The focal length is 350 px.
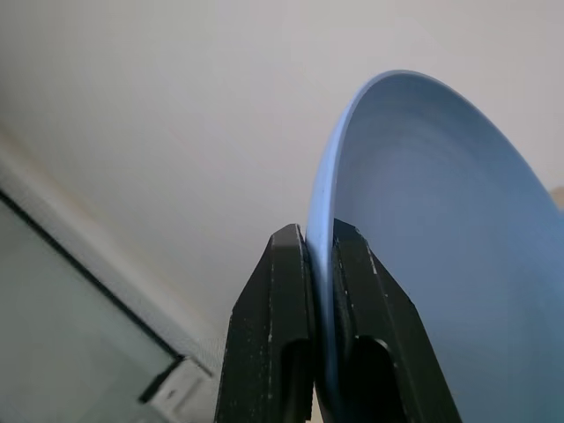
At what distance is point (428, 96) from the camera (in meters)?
0.159

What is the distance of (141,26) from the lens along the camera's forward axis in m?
0.797

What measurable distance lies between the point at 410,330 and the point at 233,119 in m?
0.812

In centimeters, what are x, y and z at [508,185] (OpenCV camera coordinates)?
(13.2, -1.4, 19.7)

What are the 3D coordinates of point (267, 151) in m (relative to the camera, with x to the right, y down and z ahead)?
(-0.023, -0.141, 0.838)

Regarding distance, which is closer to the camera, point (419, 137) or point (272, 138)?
point (419, 137)

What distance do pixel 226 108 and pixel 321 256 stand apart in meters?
0.797

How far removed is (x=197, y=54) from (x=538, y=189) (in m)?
0.751

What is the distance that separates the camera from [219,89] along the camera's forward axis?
804mm

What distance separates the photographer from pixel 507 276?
0.180m

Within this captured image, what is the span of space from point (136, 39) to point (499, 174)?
0.864 m

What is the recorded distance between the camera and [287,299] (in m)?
0.065

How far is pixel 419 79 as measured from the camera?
14.9 centimetres

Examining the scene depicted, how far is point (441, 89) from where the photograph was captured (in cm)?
16.2

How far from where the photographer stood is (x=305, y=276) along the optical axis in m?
0.071

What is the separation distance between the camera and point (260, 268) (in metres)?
0.074

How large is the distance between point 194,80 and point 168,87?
80mm

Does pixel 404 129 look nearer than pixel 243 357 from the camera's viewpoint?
No

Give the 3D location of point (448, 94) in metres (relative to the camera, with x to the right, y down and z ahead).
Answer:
(0.082, -0.055, 0.166)

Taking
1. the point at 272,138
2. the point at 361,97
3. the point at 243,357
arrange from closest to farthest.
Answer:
the point at 243,357 < the point at 361,97 < the point at 272,138

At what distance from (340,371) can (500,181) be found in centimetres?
18.2

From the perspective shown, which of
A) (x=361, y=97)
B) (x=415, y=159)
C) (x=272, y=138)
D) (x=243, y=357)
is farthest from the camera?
(x=272, y=138)

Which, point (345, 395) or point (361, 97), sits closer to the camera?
point (345, 395)
